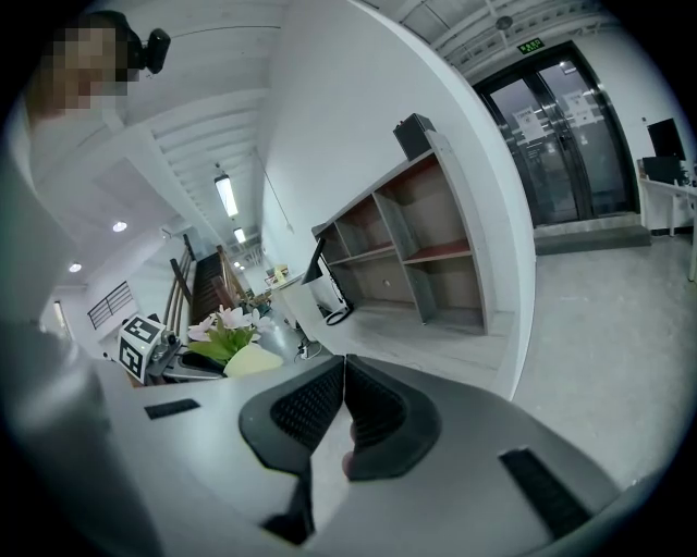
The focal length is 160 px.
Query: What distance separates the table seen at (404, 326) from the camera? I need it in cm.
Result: Roughly 67.1 cm.
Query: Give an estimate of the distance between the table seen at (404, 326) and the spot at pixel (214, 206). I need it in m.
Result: Roughly 3.604 m.
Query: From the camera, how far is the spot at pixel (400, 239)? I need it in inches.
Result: Roughly 22.9 in.
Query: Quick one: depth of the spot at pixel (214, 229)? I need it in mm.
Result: Roughly 3095 mm.
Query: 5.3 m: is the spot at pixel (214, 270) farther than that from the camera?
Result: No.
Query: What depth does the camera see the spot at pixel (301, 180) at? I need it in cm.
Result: Roughly 120.3 cm.
